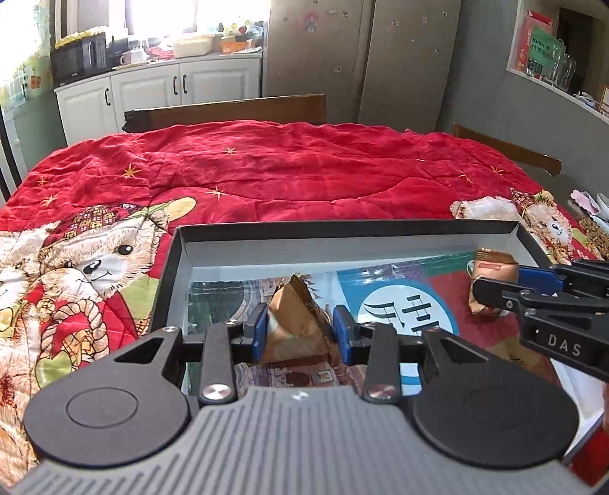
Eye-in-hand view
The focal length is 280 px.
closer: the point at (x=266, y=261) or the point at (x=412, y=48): the point at (x=266, y=261)
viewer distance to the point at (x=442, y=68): 43.1 inches
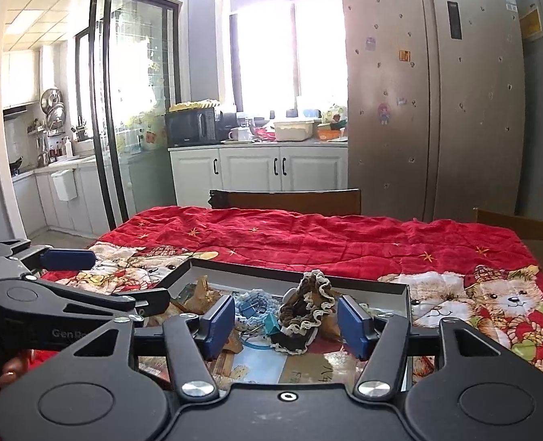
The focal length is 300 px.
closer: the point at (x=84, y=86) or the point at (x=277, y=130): the point at (x=277, y=130)
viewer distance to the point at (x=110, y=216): 73.4 inches
